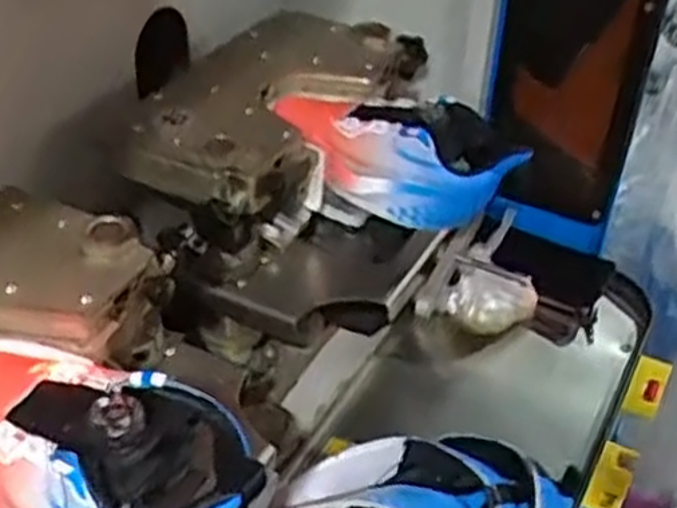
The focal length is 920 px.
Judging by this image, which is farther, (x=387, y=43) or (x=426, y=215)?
(x=387, y=43)

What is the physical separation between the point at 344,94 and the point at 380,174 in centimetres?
14.9

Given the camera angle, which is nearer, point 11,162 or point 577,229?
point 11,162

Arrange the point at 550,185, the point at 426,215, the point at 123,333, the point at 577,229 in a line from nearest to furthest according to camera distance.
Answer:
the point at 123,333 → the point at 426,215 → the point at 577,229 → the point at 550,185

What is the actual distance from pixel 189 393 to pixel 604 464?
18.67 inches

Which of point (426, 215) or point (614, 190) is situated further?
point (614, 190)

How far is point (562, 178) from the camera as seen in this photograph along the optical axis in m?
1.153

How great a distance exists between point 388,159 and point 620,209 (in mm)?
553

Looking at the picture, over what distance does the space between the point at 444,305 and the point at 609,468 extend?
0.229 m

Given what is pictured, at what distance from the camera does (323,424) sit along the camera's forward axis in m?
0.846

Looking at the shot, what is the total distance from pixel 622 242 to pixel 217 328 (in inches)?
24.62

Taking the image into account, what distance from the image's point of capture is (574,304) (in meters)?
0.951

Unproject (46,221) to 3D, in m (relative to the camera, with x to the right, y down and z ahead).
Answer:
(-0.199, -0.022, 0.628)

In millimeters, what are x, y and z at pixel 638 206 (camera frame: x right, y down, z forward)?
(388, -61, 1180)

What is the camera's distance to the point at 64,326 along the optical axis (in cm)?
56.3

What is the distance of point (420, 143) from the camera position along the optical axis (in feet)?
2.339

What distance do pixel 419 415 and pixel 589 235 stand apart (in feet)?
0.906

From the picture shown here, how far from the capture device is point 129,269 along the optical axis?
591 millimetres

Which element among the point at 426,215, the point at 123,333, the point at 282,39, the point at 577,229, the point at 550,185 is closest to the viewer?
the point at 123,333

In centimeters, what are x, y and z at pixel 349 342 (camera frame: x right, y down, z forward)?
(1.1, 8.8, 90.1)

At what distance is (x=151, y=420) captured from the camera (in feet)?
1.544

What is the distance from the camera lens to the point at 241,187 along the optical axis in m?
0.707

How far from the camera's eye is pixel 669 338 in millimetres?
1234
